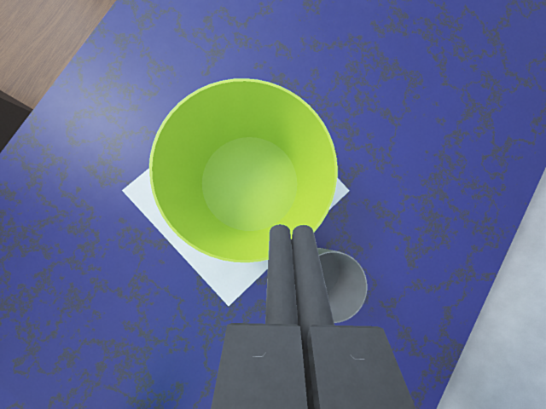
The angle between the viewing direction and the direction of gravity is 5°.
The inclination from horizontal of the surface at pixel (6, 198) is 0°.
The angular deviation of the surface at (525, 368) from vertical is 0°.
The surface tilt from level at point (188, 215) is 77°.
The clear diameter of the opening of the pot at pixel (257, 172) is 20.1 centimeters.
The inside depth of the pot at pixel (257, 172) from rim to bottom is 10.0 centimeters.
